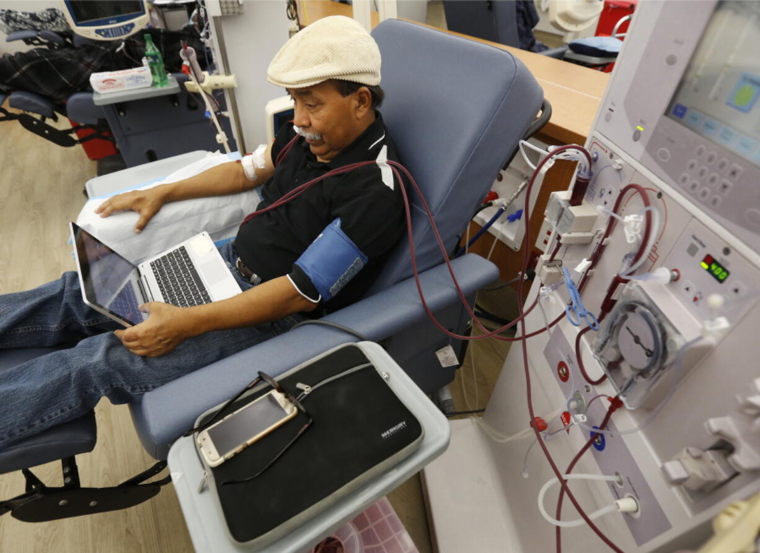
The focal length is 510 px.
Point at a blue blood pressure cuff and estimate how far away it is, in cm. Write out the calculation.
Location: (328, 264)
Endpoints: (302, 295), (349, 238)
Size in the image = √((349 - 302)² + (295 - 238)²) = 74 px
Actual size ≈ 13.5 cm
Depth = focal length · actual size / size in the image = 510 · 13.5 / 74 = 93.0 cm
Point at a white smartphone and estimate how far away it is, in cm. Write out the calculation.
Location: (244, 426)
Endpoints: (201, 453), (289, 401)
Size in the image = √((289 - 201)² + (453 - 401)²) = 102 px
Actual size ≈ 14.5 cm
Depth = focal length · actual size / size in the image = 510 · 14.5 / 102 = 72.5 cm
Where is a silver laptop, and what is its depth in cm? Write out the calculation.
Location: (150, 277)
Endpoints: (80, 275), (233, 277)
Size in the image = √((233 - 80)² + (277 - 275)²) = 153 px
Actual size ≈ 32.8 cm
Depth = focal length · actual size / size in the image = 510 · 32.8 / 153 = 109.3 cm
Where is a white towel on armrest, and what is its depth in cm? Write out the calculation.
Location: (171, 217)
Endpoints: (84, 228), (261, 197)
Size in the image = √((261 - 84)² + (228 - 197)²) = 180 px
Actual size ≈ 43.3 cm
Depth = focal length · actual size / size in the image = 510 · 43.3 / 180 = 122.7 cm
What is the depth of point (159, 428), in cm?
71.8
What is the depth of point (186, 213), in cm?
123.2
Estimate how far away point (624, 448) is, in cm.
70.3
